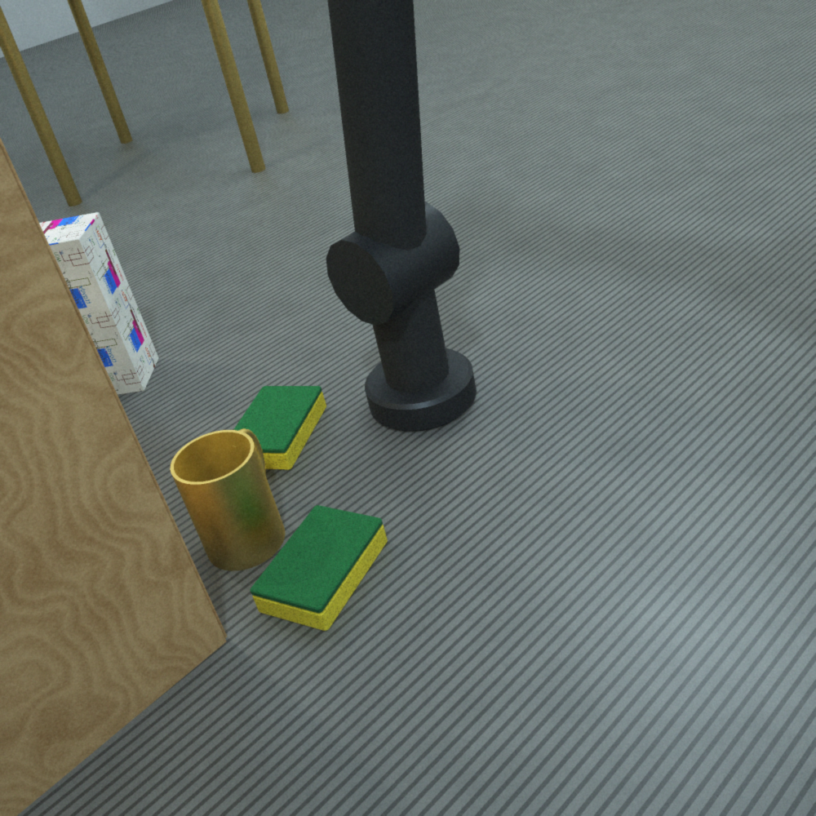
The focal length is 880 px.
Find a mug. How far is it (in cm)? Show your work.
Pixel: (230, 500)
Edges: (205, 434), (260, 563)
Span in the image = sqrt((260 - 205)^2 + (563 - 434)^2) = 140 px
True span: about 12.7 cm
Distance from the camera = focal length * true span / span in the image = 880 * 12.7 / 140 = 79.8 cm
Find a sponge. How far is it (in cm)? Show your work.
Pixel: (320, 567)
Edges: (283, 618), (353, 512)
Span in the image = sqrt((353 - 283)^2 + (618 - 512)^2) = 127 px
True span: about 11.2 cm
Distance from the camera = focal length * true span / span in the image = 880 * 11.2 / 127 = 77.6 cm
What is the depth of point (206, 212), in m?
1.571
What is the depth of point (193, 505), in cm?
75.5
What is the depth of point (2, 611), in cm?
57.3
